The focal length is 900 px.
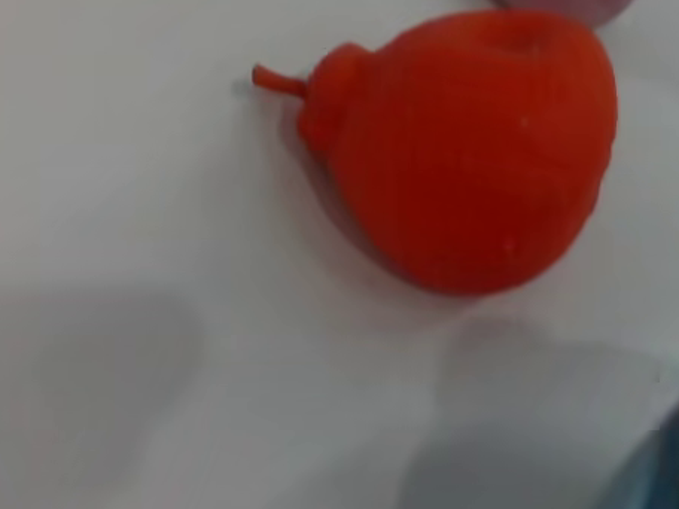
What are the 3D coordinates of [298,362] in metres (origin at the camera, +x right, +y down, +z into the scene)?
(-0.011, 0.029, 0.246)

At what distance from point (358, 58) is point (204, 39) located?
0.058 m

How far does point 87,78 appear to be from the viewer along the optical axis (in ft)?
0.881

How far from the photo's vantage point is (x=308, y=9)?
308mm

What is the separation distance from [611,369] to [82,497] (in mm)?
155

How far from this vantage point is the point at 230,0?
0.981ft

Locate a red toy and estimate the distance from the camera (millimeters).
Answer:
(475, 149), 224 millimeters

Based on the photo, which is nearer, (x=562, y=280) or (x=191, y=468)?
(x=191, y=468)

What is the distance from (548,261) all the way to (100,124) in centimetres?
13.3

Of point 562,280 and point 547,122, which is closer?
point 547,122

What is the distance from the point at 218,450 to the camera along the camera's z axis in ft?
0.752

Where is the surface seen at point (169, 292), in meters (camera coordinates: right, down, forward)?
(-0.046, 0.010, 0.245)

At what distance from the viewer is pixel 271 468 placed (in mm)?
231

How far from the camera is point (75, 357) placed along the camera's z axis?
0.751 feet

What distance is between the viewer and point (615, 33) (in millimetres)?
347

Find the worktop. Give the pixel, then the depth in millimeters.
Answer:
(58,305), 234 millimeters

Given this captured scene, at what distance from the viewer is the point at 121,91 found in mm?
270

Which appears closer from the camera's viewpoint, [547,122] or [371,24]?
[547,122]

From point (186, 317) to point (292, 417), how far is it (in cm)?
3.9
